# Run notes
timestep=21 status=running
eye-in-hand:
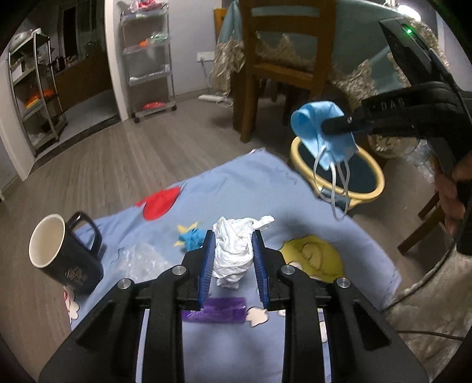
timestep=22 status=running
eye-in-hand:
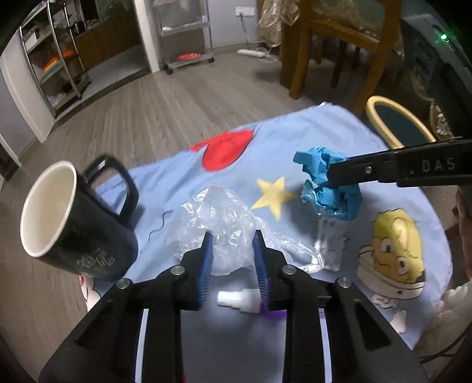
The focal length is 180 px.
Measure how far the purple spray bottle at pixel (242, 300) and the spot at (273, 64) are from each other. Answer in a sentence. The purple spray bottle at pixel (242, 300) and the spot at (273, 64) are 129.8 cm apart.
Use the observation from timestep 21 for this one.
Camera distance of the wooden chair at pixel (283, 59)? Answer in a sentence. From the look of it, the wooden chair at pixel (283, 59) is 54.5 cm from the camera.
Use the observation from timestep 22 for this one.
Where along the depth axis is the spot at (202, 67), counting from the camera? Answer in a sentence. In camera coordinates, the spot at (202, 67) has a depth of 98.6 cm.
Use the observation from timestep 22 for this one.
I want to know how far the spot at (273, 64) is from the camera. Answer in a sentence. The distance from the camera to the spot at (273, 64) is 97.7 cm.
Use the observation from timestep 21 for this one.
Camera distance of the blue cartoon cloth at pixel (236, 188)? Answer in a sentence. From the lens, the blue cartoon cloth at pixel (236, 188) is about 34.9 cm away.
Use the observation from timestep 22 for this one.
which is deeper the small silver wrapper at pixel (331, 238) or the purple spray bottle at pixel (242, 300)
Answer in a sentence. Between the small silver wrapper at pixel (331, 238) and the purple spray bottle at pixel (242, 300), the one lying at greater depth is the small silver wrapper.
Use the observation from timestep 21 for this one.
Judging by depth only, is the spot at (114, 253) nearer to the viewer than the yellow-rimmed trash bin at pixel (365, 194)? yes
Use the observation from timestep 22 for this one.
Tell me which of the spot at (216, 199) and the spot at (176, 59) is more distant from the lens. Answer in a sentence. Comparing how far the spot at (216, 199) and the spot at (176, 59) are from the camera, the farther is the spot at (176, 59).
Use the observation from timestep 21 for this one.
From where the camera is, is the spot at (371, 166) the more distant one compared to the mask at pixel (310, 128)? yes
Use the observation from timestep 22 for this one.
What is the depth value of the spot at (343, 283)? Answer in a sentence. Relative to the camera, the spot at (343, 283) sits at a depth of 6.2 cm.
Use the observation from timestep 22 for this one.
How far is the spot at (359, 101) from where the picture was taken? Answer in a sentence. The z-distance from the camera to the spot at (359, 101) is 45.2 cm.
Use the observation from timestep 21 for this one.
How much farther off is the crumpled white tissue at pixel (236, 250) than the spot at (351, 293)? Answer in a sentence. Along the optical axis, the crumpled white tissue at pixel (236, 250) lies beyond the spot at (351, 293) by 7.9 cm.
